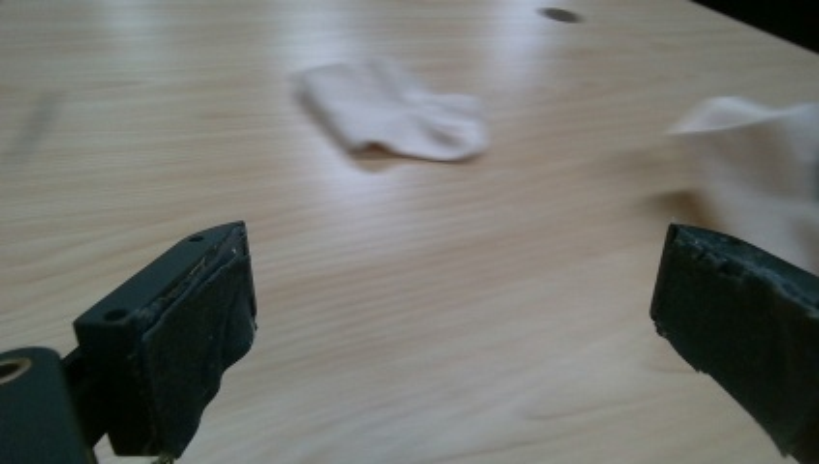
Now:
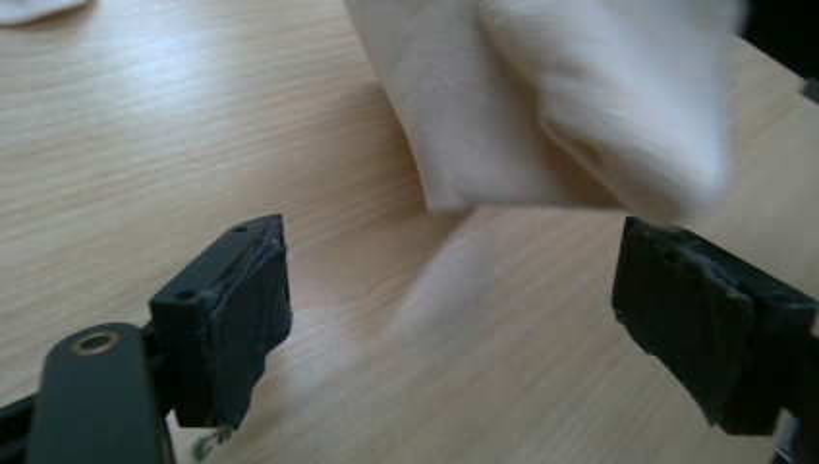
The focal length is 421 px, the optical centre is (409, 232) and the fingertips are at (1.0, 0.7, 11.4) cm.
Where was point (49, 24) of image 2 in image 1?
[472, 161]
